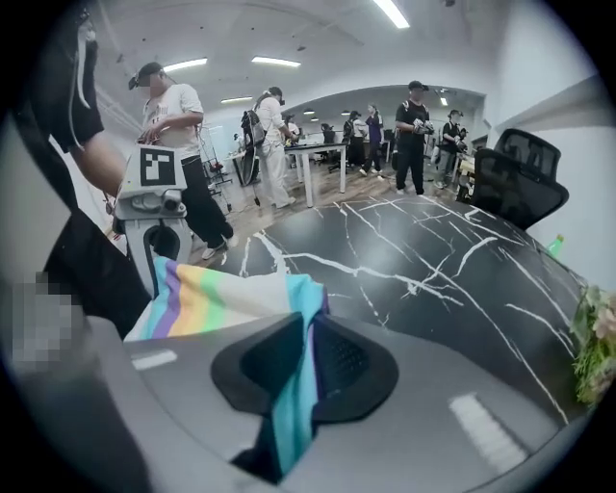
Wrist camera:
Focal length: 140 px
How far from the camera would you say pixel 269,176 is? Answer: Roughly 65.3 inches.
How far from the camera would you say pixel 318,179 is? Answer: Roughly 117.2 inches.
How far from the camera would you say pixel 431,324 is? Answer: Roughly 3.7 inches.
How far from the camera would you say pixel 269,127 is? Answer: Roughly 50.9 inches.
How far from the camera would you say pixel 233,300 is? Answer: Roughly 4.6 inches.
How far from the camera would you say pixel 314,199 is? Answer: Roughly 84.1 inches.
